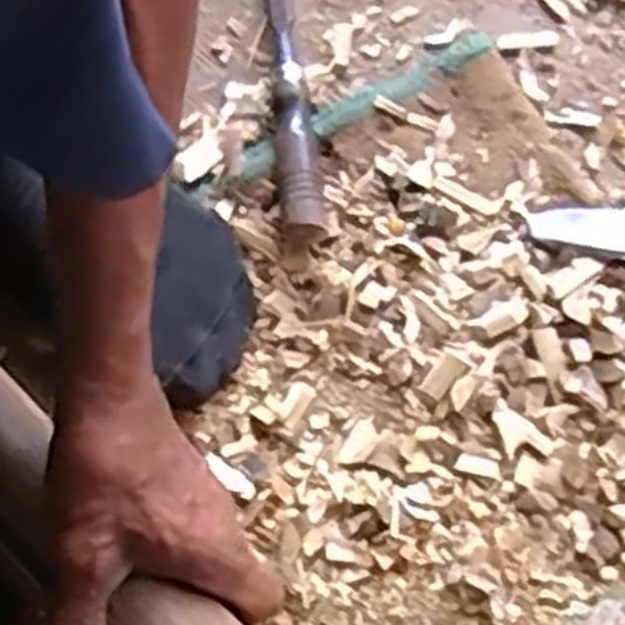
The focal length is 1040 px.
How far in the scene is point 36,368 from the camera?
570 mm

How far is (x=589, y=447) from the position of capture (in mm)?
553

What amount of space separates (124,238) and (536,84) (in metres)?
0.317

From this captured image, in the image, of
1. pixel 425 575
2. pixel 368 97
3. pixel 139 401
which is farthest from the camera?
pixel 368 97

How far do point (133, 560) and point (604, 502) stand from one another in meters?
0.247

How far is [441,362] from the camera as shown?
1.869 ft

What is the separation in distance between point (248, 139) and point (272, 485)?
0.198 metres

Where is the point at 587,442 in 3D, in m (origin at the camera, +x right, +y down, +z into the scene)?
(0.145, 0.068, 0.554)

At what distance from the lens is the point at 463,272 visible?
0.582m

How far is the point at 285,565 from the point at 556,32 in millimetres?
358

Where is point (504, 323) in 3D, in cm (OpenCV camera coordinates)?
(10.6, 0.6, 57.4)

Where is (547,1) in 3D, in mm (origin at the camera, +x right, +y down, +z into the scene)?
(147, -194, 640)

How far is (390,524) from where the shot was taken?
0.545 metres

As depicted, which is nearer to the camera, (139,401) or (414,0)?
(139,401)

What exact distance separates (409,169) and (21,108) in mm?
327

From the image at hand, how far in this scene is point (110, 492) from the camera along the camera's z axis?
0.437 meters

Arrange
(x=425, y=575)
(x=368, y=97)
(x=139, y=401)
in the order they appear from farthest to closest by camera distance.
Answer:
1. (x=368, y=97)
2. (x=425, y=575)
3. (x=139, y=401)

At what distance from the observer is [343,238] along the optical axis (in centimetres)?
58.8

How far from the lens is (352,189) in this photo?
595 mm

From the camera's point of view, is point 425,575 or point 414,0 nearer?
point 425,575

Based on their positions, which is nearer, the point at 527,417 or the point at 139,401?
the point at 139,401

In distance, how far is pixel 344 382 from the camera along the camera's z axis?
22.49 inches

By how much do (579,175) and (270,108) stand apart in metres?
0.186
